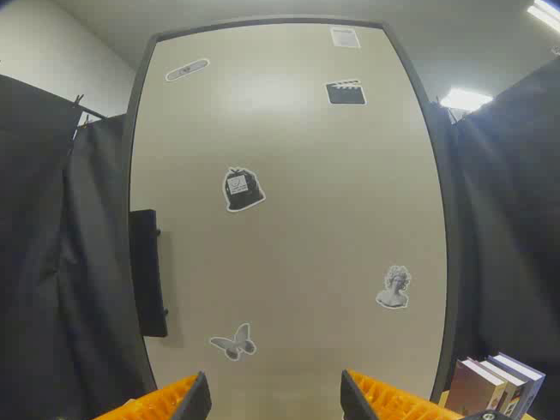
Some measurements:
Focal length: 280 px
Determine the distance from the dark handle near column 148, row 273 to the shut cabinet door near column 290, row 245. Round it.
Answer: 6 inches
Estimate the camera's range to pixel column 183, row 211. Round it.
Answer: 11 inches
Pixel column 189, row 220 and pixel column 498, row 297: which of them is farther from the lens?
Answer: Pixel column 498, row 297
